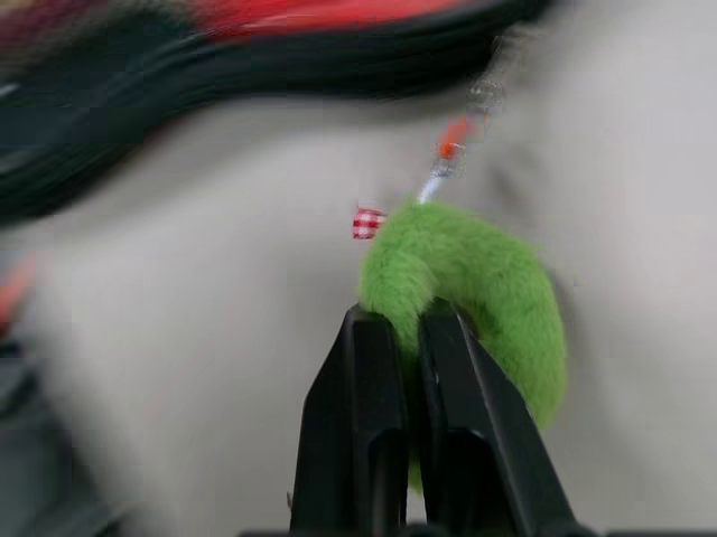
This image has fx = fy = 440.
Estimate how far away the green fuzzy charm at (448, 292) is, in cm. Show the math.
True size ≈ 4.8 cm
Edges: (368, 252), (566, 351)
Apparent size = √((566 − 368)² + (351 − 252)²) = 221 px
Distance from the camera = focal length × true size / apparent size = 440 × 4.8 / 221 = 9.6 cm
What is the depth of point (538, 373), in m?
0.092
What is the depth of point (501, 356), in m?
0.094
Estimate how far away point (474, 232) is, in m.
0.096
